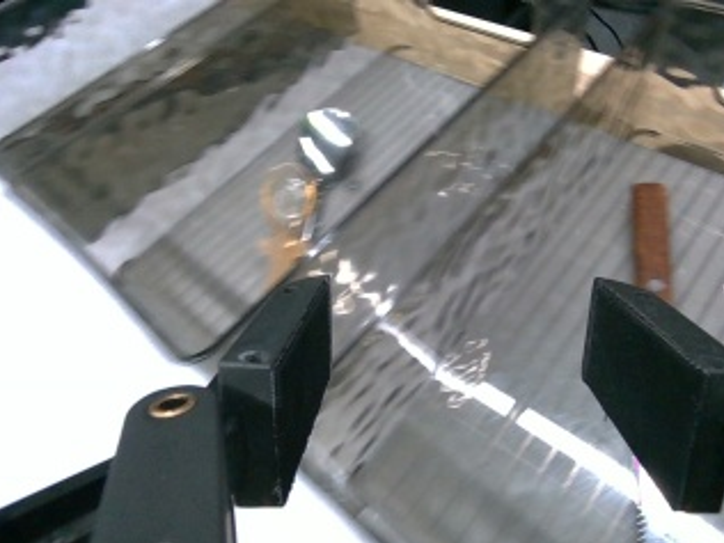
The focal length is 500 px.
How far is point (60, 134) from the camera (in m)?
0.259
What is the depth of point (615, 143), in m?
0.277
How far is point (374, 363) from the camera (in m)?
0.175
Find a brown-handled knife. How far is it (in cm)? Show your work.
Position in the image: (651, 244)
Edge pixels: (634, 243), (671, 241)
Span in pixels = √((671 − 634)² + (243 − 241)²) = 37 px
Physical span ≈ 1.7 cm
Depth = focal length × physical span / span in pixels = 500 × 1.7 / 37 = 23.0 cm
